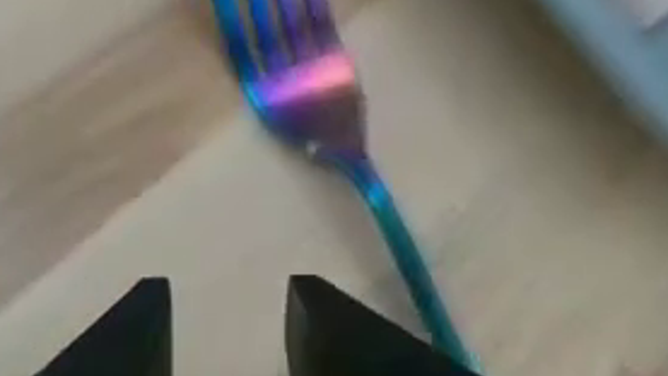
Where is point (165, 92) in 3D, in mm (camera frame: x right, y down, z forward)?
(-35, -20, 158)

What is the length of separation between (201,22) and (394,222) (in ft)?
0.19

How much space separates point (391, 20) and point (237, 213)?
0.06 m

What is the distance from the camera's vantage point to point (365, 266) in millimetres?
165

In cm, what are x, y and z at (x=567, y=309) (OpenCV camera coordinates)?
(4.8, 2.6, 18.1)

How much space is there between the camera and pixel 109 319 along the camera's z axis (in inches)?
3.39

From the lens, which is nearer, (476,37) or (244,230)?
(244,230)

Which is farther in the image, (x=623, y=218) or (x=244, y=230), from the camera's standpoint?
(x=623, y=218)

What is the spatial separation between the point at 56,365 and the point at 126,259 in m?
0.07

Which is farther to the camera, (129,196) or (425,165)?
(425,165)

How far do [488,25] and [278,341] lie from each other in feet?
0.29

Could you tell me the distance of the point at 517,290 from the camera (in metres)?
0.18

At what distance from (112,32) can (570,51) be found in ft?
0.35

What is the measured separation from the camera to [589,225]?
188mm

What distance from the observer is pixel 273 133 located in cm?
16.4

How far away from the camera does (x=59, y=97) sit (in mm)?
149

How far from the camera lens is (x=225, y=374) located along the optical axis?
148 millimetres

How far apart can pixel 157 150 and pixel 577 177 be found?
0.314 feet

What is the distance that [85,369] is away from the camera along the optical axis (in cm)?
7.3

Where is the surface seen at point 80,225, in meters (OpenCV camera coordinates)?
(-0.049, 0.007, 0.144)

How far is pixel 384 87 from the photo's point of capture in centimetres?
17.7
